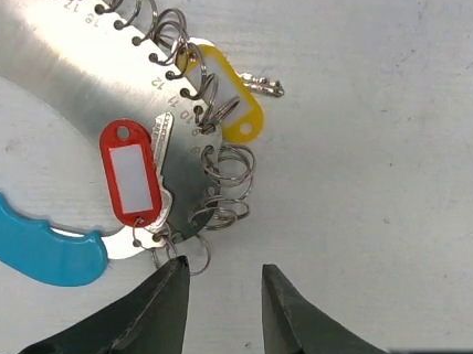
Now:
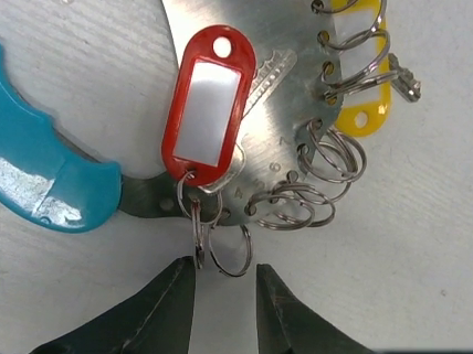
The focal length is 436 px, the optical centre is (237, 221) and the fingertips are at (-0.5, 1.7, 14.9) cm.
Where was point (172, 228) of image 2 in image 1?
[150, 256]
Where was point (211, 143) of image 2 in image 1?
[143, 195]
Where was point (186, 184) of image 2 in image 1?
[139, 228]
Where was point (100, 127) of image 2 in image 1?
[76, 213]
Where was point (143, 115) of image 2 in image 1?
[98, 194]
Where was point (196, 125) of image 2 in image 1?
[129, 188]
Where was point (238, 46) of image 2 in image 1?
[130, 128]
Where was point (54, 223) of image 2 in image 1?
[76, 282]
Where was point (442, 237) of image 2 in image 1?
[362, 180]
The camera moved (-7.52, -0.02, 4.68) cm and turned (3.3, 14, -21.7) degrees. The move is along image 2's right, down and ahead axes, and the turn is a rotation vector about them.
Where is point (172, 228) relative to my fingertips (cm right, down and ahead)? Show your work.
Match in image 1: (150, 256)
Lens distortion: small
With the camera's turn undone = (150, 256) rotated by (-3.3, -14, 21.7) degrees = (20, 226)
Disparity in x = 20 - 172 = -152 px
Pixels from centre = 20 - 237 = -217 px
Depth = (focal length * move right - pixels from centre * move ahead) / disparity = (436 * (-7.52) - (-217) * 4.68) / (-152) = (-3278.72 - (-1015.56)) / (-152) = -2263.16 / (-152) = 14.9 cm
Right of the camera = (x - centre x) * depth / focal length = (172 - 237) * 14.9 / 436 = -2.2 cm
Down from the camera = (y - centre y) * depth / focal length = (228 - 221) * 14.9 / 436 = 0.2 cm
From the fingertips = (right, down, depth) - fingertips = (-2.2, 0.2, 14.9) - (-0.5, 1.7, 14.9) = (-1.7, -1.5, 0.0) cm
Would closing now pinch that exact spot? maybe
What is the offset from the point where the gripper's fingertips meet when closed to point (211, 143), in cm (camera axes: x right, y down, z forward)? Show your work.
Match in image 1: (143, 195)
Lens distortion: small
With the camera's turn undone = (143, 195) rotated by (-3.3, -14, 21.7) degrees = (40, 162)
Disparity in x = 40 - 211 = -171 px
Pixels from centre = 40 - 237 = -197 px
Depth = (focal length * move right - pixels from centre * move ahead) / disparity = (436 * (-7.52) - (-197) * 4.68) / (-171) = (-3278.72 - (-921.96)) / (-171) = -2356.76 / (-171) = 13.8 cm
Right of the camera = (x - centre x) * depth / focal length = (211 - 237) * 13.8 / 436 = -0.8 cm
Down from the camera = (y - centre y) * depth / focal length = (143 - 221) * 13.8 / 436 = -2.5 cm
From the fingertips = (right, down, depth) - fingertips = (-0.8, -2.5, 13.8) - (-0.5, 1.7, 14.9) = (-0.3, -4.2, -1.1) cm
Would closing now pinch that exact spot? no
